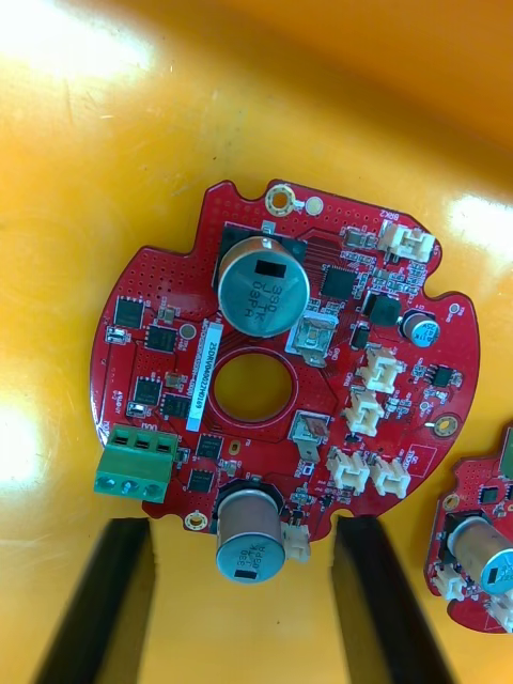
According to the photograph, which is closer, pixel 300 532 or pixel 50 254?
pixel 50 254

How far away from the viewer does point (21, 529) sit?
112 mm

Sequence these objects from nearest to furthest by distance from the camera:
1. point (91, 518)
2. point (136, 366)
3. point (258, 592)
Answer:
point (136, 366)
point (91, 518)
point (258, 592)

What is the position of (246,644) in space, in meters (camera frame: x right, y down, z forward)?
(0.000, 0.115, 0.152)

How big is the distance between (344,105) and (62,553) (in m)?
0.14

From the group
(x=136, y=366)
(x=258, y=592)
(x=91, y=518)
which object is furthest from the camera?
(x=258, y=592)

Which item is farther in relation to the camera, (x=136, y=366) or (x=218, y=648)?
(x=218, y=648)

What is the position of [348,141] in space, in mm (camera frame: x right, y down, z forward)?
(22, -40, 89)

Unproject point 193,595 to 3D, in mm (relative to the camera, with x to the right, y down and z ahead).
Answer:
(-17, 86, 136)

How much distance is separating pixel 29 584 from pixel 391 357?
12.0cm

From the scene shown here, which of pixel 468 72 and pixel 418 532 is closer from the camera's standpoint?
pixel 468 72

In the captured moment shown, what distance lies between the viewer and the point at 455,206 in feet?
0.33

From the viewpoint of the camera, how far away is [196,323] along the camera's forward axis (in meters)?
0.09

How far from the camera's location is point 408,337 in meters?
0.09

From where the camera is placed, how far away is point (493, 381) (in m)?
0.12

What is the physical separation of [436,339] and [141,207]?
0.234 ft

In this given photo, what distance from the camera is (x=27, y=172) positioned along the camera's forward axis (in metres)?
0.08

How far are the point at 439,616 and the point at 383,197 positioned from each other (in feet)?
0.56

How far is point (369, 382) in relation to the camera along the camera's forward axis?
92 mm

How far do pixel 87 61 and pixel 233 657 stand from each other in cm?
18.9

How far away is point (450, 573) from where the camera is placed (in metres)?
0.13

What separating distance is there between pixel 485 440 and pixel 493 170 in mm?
83

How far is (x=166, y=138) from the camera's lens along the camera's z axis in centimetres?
8.2
